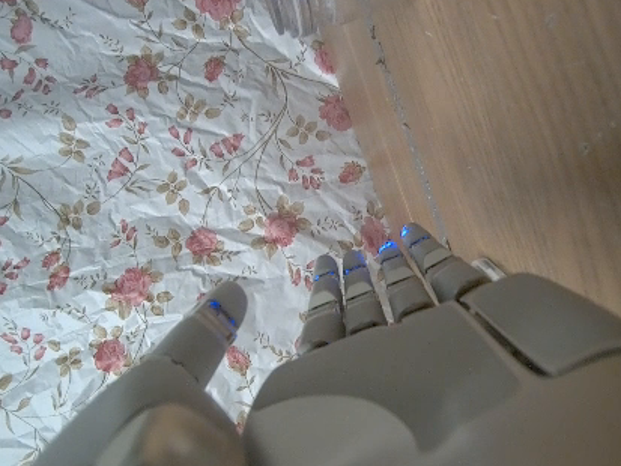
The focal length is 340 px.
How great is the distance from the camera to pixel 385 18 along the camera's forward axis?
27.0 cm

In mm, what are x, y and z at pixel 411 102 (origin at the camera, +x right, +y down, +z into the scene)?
(85, -99, 275)

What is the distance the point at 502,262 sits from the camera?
207 mm

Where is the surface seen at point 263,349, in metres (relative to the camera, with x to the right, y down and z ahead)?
(-0.068, 0.166, 0.530)

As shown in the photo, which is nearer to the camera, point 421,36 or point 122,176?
point 421,36

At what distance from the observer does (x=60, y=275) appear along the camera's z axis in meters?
0.566

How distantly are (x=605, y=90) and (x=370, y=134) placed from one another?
1.217ft

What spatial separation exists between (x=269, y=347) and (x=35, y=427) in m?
0.364

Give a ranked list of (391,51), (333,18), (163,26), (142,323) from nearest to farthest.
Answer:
1. (333,18)
2. (391,51)
3. (142,323)
4. (163,26)

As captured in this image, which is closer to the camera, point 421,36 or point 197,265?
point 421,36

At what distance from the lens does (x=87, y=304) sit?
0.554 metres

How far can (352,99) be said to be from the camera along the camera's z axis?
499 mm

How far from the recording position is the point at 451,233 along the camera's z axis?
281mm

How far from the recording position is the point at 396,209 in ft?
1.521

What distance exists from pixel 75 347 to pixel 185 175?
0.958 ft

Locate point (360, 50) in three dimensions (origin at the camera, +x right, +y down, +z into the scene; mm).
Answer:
(57, -185, 373)

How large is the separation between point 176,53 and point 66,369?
48.9 centimetres

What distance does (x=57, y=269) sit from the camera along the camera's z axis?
568 mm

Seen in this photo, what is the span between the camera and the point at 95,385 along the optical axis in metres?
0.549

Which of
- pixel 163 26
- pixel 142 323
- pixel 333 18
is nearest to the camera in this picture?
pixel 333 18

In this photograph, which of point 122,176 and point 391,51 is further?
point 122,176

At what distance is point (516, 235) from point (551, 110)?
75mm

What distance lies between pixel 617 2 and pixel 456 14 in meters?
0.094
